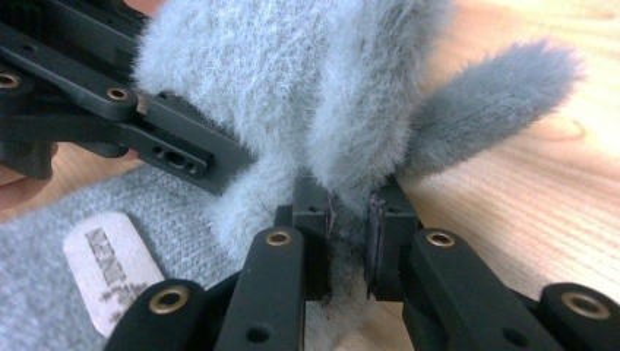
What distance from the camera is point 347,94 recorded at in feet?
0.258

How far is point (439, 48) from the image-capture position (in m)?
0.162

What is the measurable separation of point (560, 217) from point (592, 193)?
1.5cm

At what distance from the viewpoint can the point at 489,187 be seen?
12.4 centimetres

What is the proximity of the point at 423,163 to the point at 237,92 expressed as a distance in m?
0.055

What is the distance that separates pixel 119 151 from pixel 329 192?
80mm

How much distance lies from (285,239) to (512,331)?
44 millimetres

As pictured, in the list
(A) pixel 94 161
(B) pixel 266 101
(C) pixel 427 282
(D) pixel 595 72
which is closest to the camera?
(C) pixel 427 282

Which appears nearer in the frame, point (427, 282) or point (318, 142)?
point (427, 282)

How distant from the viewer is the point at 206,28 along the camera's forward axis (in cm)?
8.9

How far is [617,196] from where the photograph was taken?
11.0 centimetres

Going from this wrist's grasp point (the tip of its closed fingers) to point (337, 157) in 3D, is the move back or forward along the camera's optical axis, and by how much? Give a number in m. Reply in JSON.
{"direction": "back", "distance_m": 0.030}

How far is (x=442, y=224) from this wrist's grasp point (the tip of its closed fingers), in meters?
0.045

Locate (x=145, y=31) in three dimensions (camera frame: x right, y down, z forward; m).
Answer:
(-0.062, -0.054, 0.119)

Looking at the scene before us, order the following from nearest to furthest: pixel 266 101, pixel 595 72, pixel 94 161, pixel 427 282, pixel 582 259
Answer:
pixel 427 282 → pixel 266 101 → pixel 582 259 → pixel 595 72 → pixel 94 161

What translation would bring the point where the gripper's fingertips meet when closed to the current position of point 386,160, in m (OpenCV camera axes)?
(0.012, -0.010, -0.029)

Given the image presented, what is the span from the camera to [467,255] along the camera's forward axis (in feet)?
0.208

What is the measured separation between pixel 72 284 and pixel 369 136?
0.076 metres

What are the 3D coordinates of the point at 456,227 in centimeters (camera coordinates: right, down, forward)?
(5.6, 2.0, 12.1)

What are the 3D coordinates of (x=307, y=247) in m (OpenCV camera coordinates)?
(0.000, 0.017, 0.075)

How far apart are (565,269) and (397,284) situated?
0.228 ft

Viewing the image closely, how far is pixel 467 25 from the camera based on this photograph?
0.165 meters

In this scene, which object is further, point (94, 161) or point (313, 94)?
point (94, 161)

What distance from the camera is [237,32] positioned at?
81 millimetres

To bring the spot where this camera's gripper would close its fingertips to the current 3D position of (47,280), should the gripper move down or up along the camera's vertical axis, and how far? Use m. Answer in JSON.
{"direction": "down", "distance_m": 0.017}

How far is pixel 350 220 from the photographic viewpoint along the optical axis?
0.286 feet

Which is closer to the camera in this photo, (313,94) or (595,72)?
(313,94)
